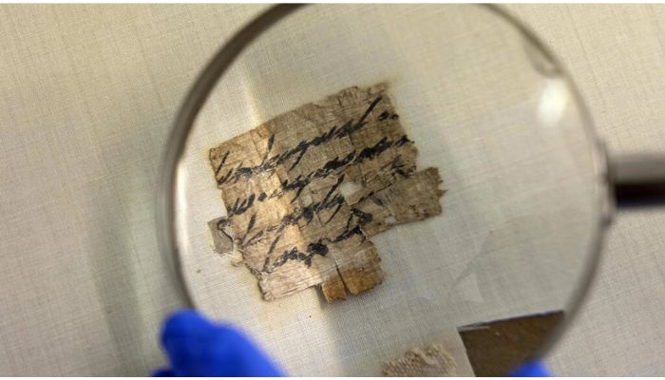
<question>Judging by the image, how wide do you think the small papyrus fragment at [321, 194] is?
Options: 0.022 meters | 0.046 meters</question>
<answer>0.046 meters</answer>
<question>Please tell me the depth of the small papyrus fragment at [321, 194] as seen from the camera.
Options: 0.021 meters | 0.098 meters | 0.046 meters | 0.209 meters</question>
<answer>0.209 meters</answer>
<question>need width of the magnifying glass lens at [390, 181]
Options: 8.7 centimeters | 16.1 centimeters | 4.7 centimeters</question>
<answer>8.7 centimeters</answer>
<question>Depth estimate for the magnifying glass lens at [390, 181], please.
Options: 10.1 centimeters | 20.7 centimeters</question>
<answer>20.7 centimeters</answer>
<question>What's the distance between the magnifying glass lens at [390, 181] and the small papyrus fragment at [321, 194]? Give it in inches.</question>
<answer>0.6 inches</answer>
